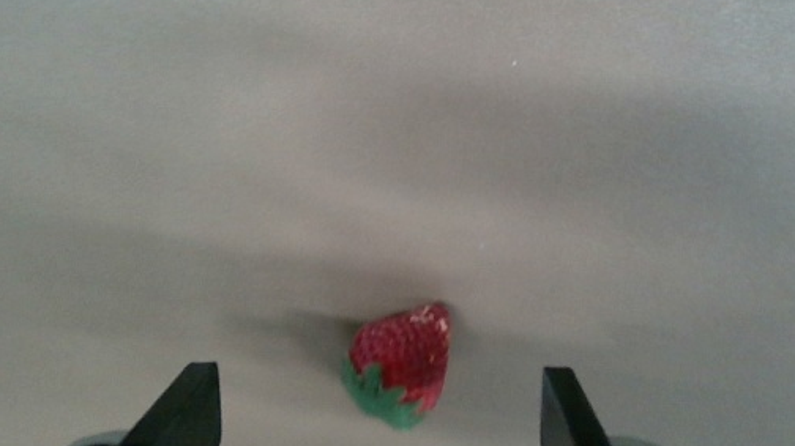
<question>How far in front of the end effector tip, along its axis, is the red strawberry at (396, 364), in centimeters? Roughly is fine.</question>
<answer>approx. 1 cm</answer>
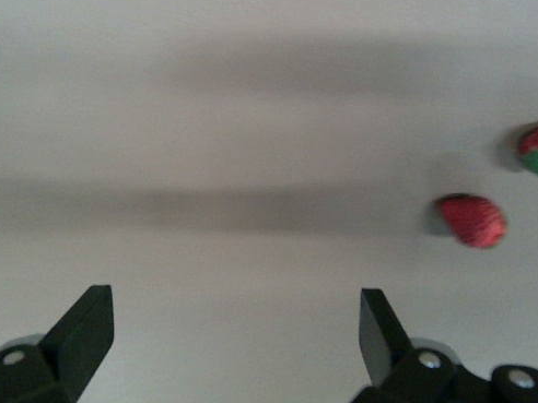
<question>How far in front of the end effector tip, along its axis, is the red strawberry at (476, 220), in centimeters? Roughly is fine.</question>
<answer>approx. 10 cm</answer>
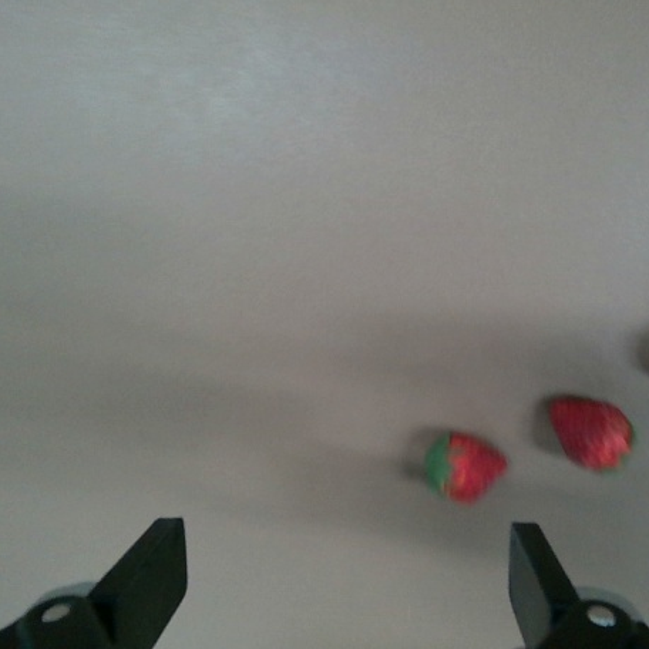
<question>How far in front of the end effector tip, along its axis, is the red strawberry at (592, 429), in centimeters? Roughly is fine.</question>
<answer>approx. 8 cm</answer>
